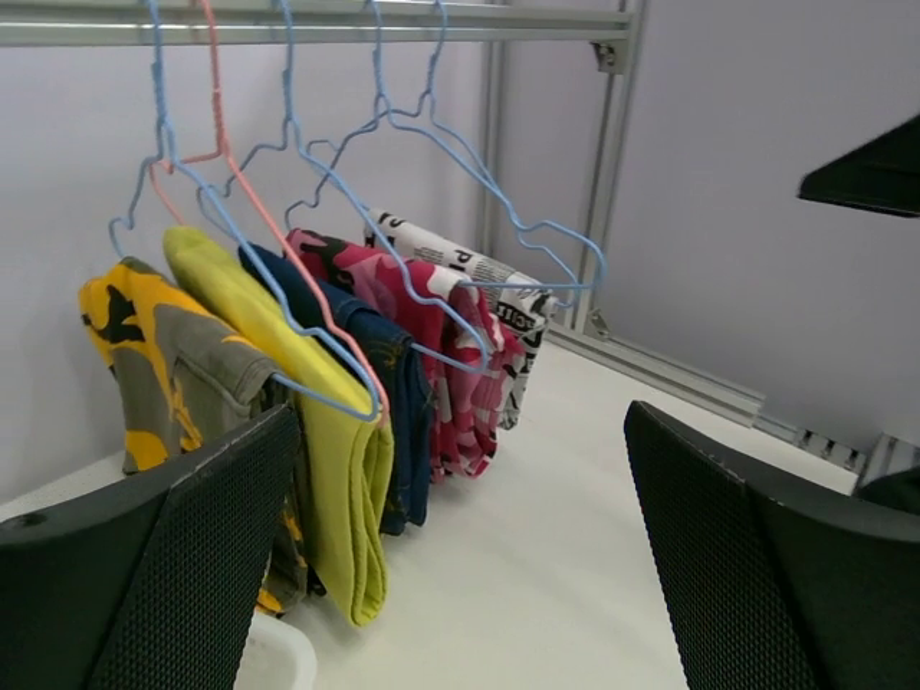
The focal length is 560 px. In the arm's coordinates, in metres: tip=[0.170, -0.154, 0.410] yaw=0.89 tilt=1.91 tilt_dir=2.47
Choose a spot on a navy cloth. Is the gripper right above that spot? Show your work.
Navy cloth: pixel (384, 344)
Spot straight below the gripper: below the picture
Gap right in the picture ≈ -0.056 m
Gap up in the picture ≈ 0.252 m
Picture right, in the arm's axes = (cos(yaw), sin(yaw)) = (cos(0.89), sin(0.89)) = (0.629, 0.777)
Picture up, in the arm's axes = (-sin(yaw), cos(yaw)) = (-0.777, 0.629)
Move = gap right × picture right + gap up × picture up = -0.056 × (0.629, 0.777) + 0.252 × (-0.777, 0.629) = (-0.231, 0.115) m
New position = tip + move = (0.170, -0.154) + (-0.231, 0.115) = (-0.061, -0.039) m
Length of the move = √((-0.231)² + 0.115²) = 0.258 m
Lined up (within 0.02 m)? 0.258 ≥ 0.02, so no
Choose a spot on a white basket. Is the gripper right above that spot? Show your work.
White basket: pixel (279, 657)
Spot straight below the gripper: below the picture
Gap right in the picture ≈ -0.127 m
Gap up in the picture ≈ 0.113 m
Picture right, in the arm's axes = (cos(yaw), sin(yaw)) = (cos(0.89), sin(0.89)) = (0.629, 0.777)
Picture up, in the arm's axes = (-sin(yaw), cos(yaw)) = (-0.777, 0.629)
Move = gap right × picture right + gap up × picture up = -0.127 × (0.629, 0.777) + 0.113 × (-0.777, 0.629) = (-0.168, -0.028) m
New position = tip + move = (0.170, -0.154) + (-0.168, -0.028) = (0.002, -0.182) m
Length of the move = √((-0.168)² + (-0.028)²) = 0.170 m
Lined up (within 0.02 m)? 0.170 ≥ 0.02, so no
